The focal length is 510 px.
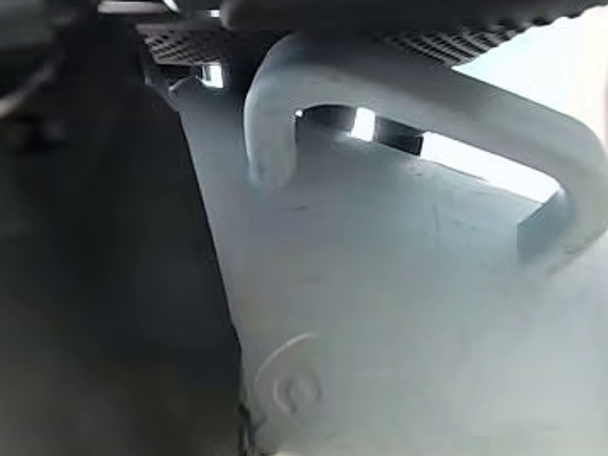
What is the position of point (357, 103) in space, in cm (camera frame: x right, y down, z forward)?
(0.8, -1.8, 7.4)

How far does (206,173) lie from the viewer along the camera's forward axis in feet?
0.273

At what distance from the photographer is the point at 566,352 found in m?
0.087

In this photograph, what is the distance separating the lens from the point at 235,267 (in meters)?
0.082

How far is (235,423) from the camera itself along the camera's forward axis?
0.075 meters

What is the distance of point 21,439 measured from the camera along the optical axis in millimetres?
62

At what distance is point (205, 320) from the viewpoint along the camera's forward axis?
0.226 feet

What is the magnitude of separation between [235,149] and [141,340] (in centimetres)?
3.6

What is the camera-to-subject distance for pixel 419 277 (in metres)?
0.085

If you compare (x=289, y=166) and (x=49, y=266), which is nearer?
(x=49, y=266)

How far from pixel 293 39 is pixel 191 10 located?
0.021 m

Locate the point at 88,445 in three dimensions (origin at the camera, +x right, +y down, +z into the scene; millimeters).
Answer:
(-26, 27, 64)

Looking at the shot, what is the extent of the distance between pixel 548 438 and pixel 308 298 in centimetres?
4.5

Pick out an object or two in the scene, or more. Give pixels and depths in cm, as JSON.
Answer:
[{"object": "cup", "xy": [456, 362], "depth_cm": 8.4}]

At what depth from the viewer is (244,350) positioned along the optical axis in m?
0.080

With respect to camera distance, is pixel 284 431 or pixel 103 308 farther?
pixel 284 431

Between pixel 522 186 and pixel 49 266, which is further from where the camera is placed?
pixel 522 186

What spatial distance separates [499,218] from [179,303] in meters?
0.057
